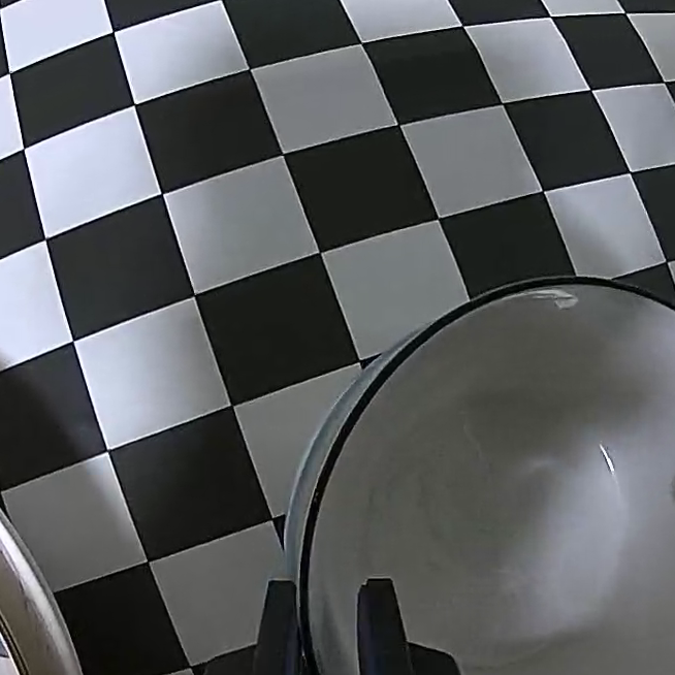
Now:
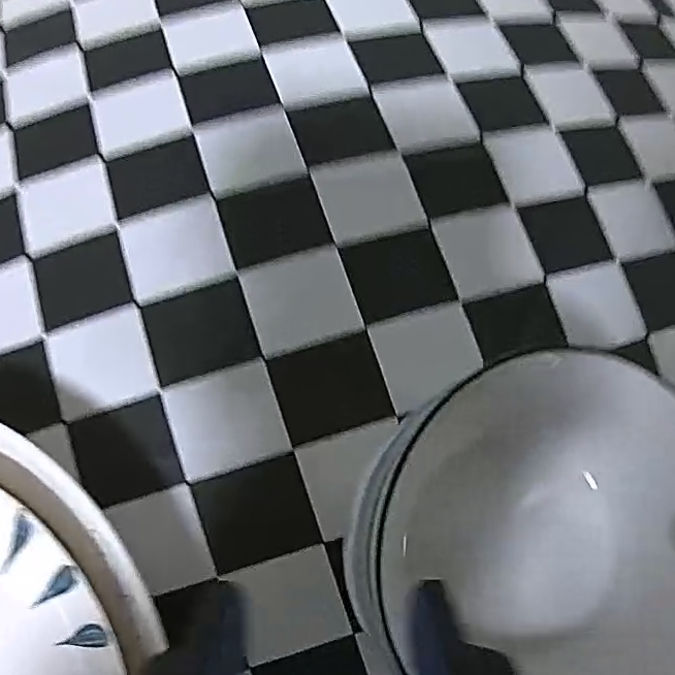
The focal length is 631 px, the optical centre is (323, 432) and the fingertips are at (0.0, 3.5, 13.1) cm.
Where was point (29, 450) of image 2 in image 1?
out of view
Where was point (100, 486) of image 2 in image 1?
[6, 461]
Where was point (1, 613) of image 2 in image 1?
out of view
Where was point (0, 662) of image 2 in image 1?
out of view
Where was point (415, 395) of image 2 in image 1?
[383, 337]
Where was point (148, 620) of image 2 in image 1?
[49, 624]
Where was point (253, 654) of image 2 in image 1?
[195, 651]
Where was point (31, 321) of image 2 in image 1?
out of view
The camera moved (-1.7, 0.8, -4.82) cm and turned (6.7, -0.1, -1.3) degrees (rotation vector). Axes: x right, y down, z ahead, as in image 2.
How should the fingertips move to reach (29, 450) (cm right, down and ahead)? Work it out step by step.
Same point in image 1: out of view, so can't triangulate
Depth ≈ 19.9 cm
Right of the camera ≈ -10.1 cm
Down from the camera ≈ 0.6 cm
Offset = (right, down, depth) - fingertips = (-10.1, 0.6, 19.9) - (0.0, 3.5, 13.1) = (-10.1, -2.9, 6.8) cm
Is that point where the fingertips would close? no
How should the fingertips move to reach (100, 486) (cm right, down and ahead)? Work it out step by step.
Same point in image 1: (6, 461)
Lens distortion: too large to triangulate
Depth ≈ 24.4 cm
Right of the camera ≈ -9.1 cm
Down from the camera ≈ 2.2 cm
Offset = (right, down, depth) - fingertips = (-9.1, 2.2, 24.4) - (0.0, 3.5, 13.1) = (-9.1, -1.3, 11.3) cm
Is that point where the fingertips would close? no
